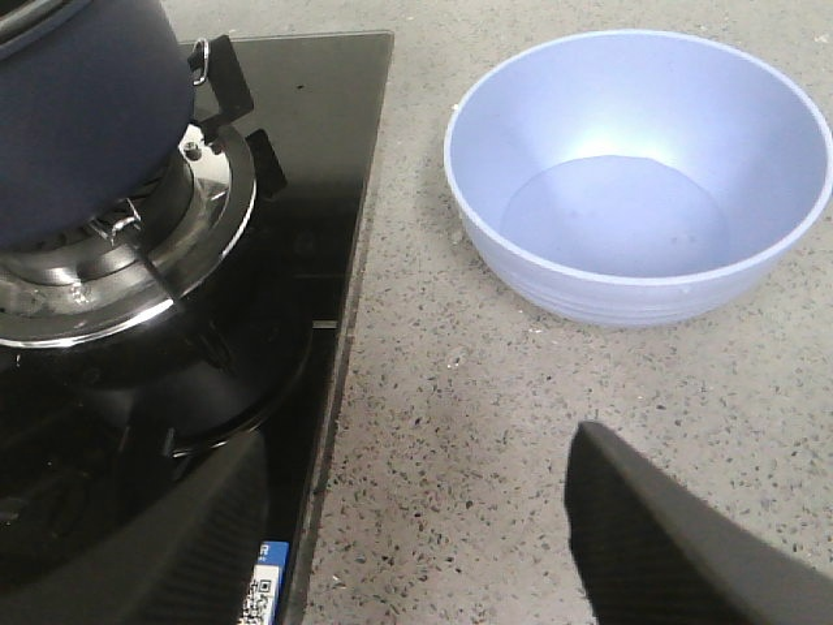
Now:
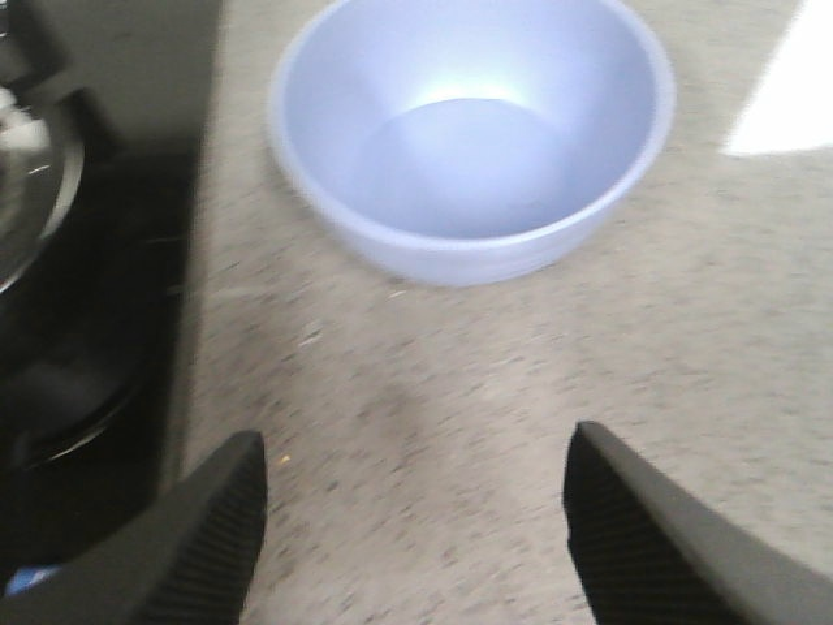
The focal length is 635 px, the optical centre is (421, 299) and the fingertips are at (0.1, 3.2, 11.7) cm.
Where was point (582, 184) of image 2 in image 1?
[736, 242]
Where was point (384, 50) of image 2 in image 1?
[543, 107]
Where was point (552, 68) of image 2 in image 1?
[706, 132]
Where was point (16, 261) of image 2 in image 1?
[200, 268]
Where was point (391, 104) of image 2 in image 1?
[542, 157]
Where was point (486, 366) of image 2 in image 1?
[625, 411]
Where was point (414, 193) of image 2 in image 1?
[560, 238]
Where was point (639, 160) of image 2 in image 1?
[802, 223]
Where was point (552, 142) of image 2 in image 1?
[701, 202]
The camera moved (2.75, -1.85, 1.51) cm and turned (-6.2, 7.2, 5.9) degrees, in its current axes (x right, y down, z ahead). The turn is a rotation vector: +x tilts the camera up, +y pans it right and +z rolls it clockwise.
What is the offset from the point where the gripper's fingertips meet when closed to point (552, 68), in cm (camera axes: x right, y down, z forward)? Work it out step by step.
Match in image 1: (706, 132)
Lens distortion: small
Without the rotation = (706, 132) rotated by (6.2, -7.2, -5.9) degrees = (602, 41)
Parallax in x = 602 - 552 = 50 px
Pixels from centre = 602 - 421 = 181 px
Depth = (focal length * move right - pixels from centre * move ahead) / parallax = (635 * 2.75 - 181 * 1.51) / 50 = (1746.25 - 273.31) / 50 = 1472.94 / 50 = 29.5 cm
Right of the camera = (x - centre x) * depth / focal length = (552 - 421) * 29.5 / 635 = 6.1 cm
Down from the camera = (y - centre y) * depth / focal length = (68 - 299) * 29.5 / 635 = -10.7 cm
From the fingertips = (right, down, depth) - fingertips = (6.1, -10.7, 29.5) - (0.1, 3.2, 11.7) = (6.0, -13.9, 17.8) cm
Between the fingers? no
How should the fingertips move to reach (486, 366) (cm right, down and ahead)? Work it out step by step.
Match in image 1: (625, 411)
Lens distortion: small
Without the rotation = (625, 411) rotated by (6.2, -7.2, -5.9) degrees = (545, 322)
Parallax in x = 545 - 486 = 59 px
Pixels from centre = 545 - 421 = 124 px
Depth = (focal length * move right - pixels from centre * move ahead) / parallax = (635 * 2.75 - 124 * 1.51) / 59 = (1746.25 - 187.24) / 59 = 1559.01 / 59 = 26.4 cm
Right of the camera = (x - centre x) * depth / focal length = (486 - 421) * 26.4 / 635 = 2.7 cm
Down from the camera = (y - centre y) * depth / focal length = (366 - 299) * 26.4 / 635 = 2.8 cm
From the fingertips = (right, down, depth) - fingertips = (2.7, 2.8, 26.4) - (0.1, 3.2, 11.7) = (2.6, -0.4, 14.7) cm
Between the fingers? no
